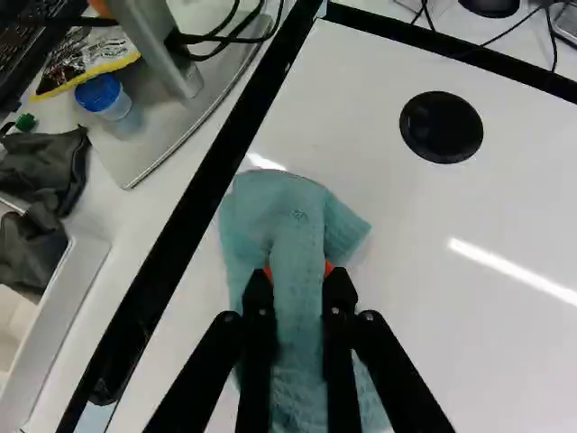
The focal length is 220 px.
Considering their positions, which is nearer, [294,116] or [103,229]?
[294,116]

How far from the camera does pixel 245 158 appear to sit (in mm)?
233

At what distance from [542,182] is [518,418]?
223mm

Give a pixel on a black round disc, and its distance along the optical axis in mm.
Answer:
(441, 127), 230 mm

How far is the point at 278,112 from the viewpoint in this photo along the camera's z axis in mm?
243

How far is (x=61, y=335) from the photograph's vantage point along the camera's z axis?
0.796 feet

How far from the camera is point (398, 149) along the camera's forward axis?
22.8 centimetres

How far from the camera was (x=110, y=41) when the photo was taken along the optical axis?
0.270 m

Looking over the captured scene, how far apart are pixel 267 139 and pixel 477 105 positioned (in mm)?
238

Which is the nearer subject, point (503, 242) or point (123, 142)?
point (503, 242)

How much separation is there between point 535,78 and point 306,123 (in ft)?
0.910

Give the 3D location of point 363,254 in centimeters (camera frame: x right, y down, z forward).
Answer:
(6.5, 2.9, 20.7)

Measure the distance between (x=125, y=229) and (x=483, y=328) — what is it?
1.343 ft

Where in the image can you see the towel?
(296, 237)

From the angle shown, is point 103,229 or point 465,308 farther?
point 103,229

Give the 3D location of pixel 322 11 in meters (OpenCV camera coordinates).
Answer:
(0.033, -0.276, 0.272)

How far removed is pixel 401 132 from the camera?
23.2 centimetres

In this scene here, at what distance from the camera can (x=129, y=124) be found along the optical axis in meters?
0.301

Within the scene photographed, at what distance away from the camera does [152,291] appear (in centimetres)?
26.0
